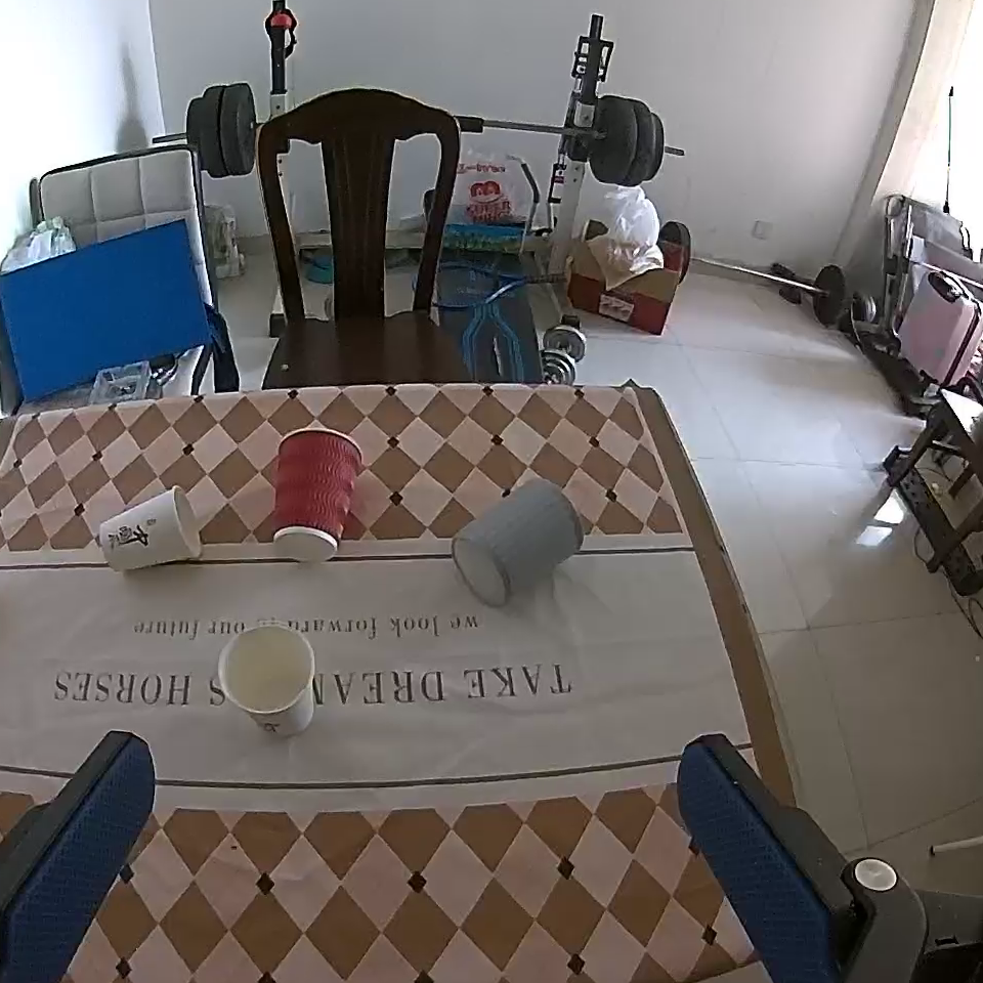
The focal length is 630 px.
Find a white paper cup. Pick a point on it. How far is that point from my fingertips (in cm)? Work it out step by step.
Where the fingertips would meet: pixel (417, 732), depth ≈ 12.9 cm
White paper cup: pixel (267, 668), depth ≈ 47.9 cm
Forward = object depth - fingertip depth = 47.9 - 12.9 = 35.0 cm
Right of the fingertips ≈ -11.4 cm
Down from the fingertips ≈ 4.9 cm
Distance = sqrt(forward^2 + right^2 + down^2) = sqrt(35.0^2 + (-11.4)^2 + 4.9^2) = 37.1 cm
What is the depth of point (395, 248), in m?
2.191
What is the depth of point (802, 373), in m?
2.069
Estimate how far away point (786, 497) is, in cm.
167.7
